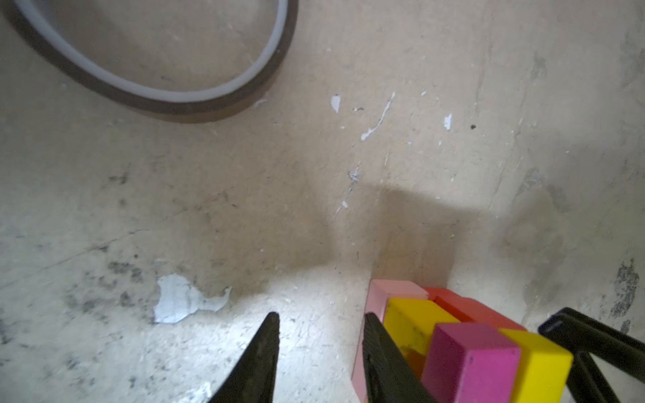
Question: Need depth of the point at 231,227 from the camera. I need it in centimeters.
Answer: 10.4 cm

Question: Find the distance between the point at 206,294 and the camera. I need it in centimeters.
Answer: 10.4 cm

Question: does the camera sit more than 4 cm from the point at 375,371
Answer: yes

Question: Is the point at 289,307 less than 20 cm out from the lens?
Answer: yes

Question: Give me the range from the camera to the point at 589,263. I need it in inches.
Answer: 7.9 in

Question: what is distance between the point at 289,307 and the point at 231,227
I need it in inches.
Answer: 1.9 in

